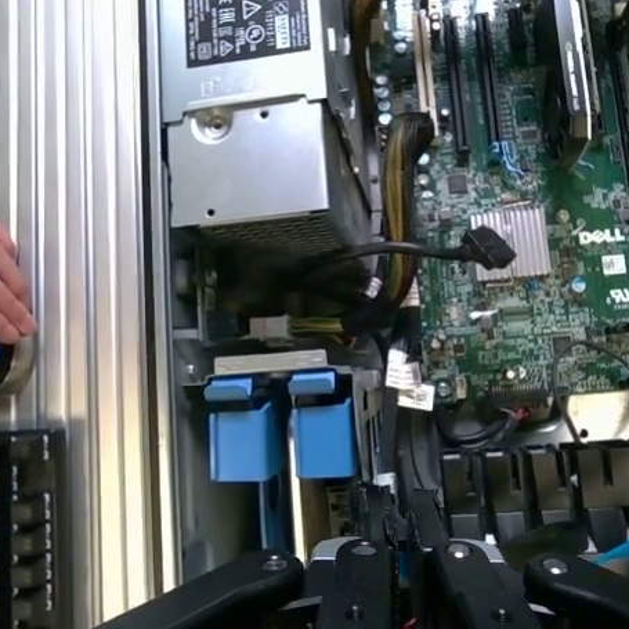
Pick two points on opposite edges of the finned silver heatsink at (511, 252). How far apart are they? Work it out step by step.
True size ≈ 4.4 cm
Edge pixels: (506, 206), (515, 278)
Apparent size = √((515 − 506)² + (278 − 206)²) = 73 px
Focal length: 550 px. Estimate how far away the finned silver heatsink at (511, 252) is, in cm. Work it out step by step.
Depth = focal length × true size / apparent size = 550 × 4.4 / 73 = 33.2 cm
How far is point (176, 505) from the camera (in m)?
0.20
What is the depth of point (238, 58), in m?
0.21
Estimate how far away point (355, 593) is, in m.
0.09
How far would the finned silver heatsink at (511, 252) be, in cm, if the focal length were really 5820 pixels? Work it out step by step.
Depth = focal length × true size / apparent size = 5820 × 4.4 / 73 = 350.8 cm
